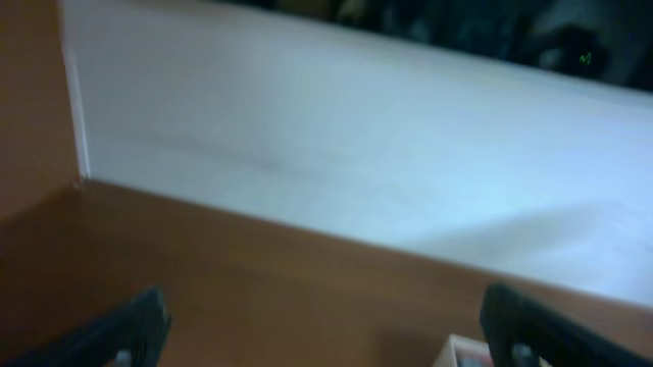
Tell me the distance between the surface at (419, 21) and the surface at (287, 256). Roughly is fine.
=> 45 centimetres.
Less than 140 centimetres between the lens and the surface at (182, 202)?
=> Yes.
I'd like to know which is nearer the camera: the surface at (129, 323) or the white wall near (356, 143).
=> The surface at (129, 323).
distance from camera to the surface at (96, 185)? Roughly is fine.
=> 68 centimetres.
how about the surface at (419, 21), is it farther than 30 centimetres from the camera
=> Yes.
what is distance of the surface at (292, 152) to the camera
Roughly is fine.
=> 63 centimetres.
